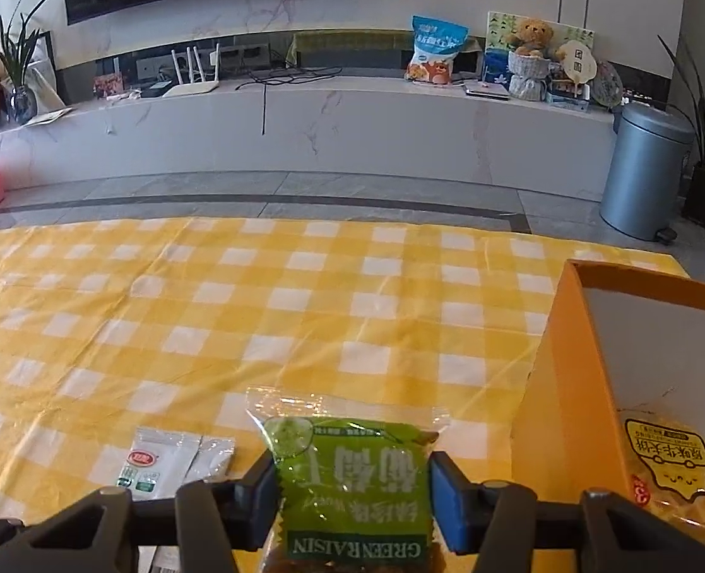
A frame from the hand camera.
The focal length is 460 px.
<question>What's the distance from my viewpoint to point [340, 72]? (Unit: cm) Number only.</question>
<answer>160.3</answer>
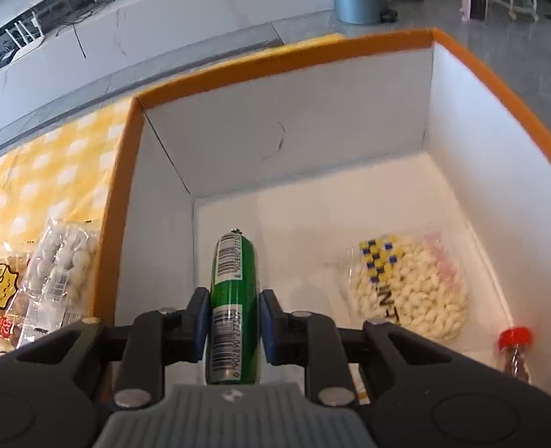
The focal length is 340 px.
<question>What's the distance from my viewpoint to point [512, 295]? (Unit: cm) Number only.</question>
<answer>18.1</answer>
